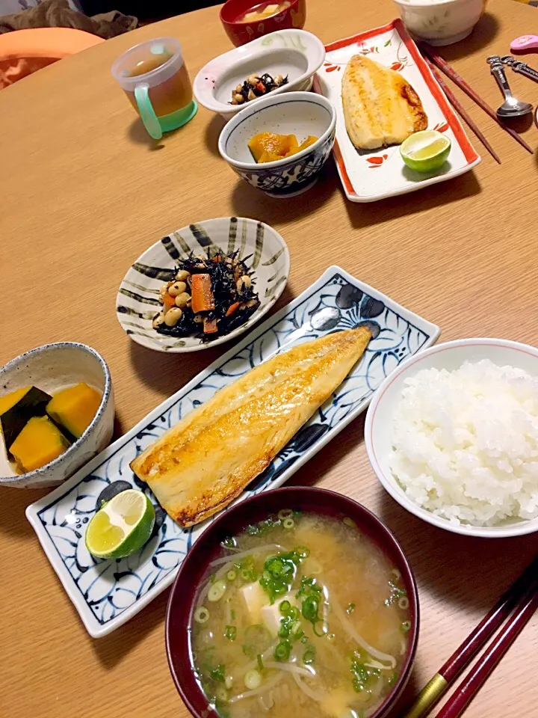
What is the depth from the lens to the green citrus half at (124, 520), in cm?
36.3
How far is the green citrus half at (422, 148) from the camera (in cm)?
50.8
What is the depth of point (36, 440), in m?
0.42
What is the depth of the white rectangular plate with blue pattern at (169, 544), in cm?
40.7
